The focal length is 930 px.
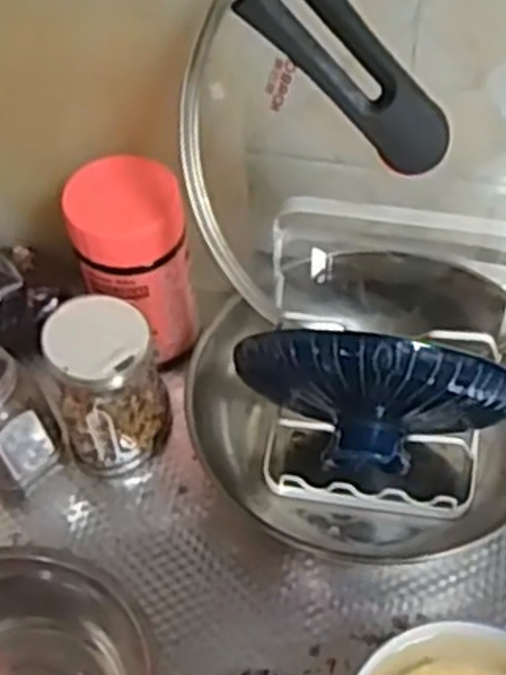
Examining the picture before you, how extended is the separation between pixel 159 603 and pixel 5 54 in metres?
0.47

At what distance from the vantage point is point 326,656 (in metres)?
0.71

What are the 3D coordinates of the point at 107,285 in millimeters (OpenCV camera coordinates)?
(-122, -42, 813)

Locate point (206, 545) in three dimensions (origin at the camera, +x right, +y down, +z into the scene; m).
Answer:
(-0.041, 0.180, 0.792)

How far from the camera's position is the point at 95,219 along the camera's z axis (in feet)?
2.58

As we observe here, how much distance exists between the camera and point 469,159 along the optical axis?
31.75 inches

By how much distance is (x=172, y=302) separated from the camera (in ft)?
2.80

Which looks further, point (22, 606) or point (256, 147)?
point (256, 147)

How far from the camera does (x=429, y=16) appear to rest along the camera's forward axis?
727 mm

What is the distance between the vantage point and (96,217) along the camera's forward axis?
0.79 metres

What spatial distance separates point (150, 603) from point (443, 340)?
0.33 m

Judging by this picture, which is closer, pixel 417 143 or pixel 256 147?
pixel 417 143

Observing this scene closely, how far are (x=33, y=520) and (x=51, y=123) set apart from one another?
34.7 cm

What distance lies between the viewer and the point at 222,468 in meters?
0.81

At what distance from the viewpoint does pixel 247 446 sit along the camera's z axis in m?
0.83

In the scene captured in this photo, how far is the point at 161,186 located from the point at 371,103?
0.23m

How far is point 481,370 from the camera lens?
2.082 ft

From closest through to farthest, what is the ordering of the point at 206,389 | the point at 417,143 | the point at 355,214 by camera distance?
the point at 417,143 < the point at 355,214 < the point at 206,389

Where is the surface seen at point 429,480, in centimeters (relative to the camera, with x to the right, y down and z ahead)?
(15.9, 12.8, 81.4)

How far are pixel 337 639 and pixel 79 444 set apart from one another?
276mm

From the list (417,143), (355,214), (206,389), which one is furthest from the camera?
(206,389)

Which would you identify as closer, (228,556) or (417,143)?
(417,143)

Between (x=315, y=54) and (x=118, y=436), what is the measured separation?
1.173 feet
